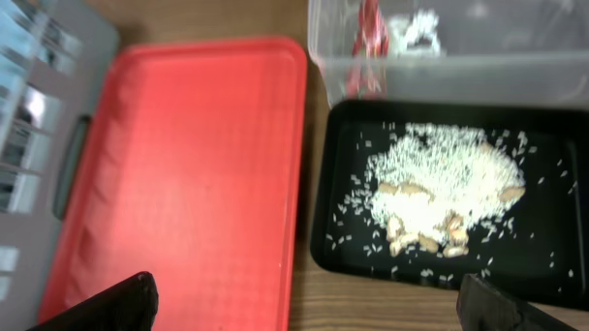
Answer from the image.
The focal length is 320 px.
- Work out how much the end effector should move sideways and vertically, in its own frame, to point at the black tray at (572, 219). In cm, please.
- 26.0 centimeters right, 9.7 centimeters down.
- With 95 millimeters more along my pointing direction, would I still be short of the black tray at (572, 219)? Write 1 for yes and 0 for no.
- 1
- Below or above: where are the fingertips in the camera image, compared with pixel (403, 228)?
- Below.
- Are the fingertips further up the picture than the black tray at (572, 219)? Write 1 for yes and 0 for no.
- 0.
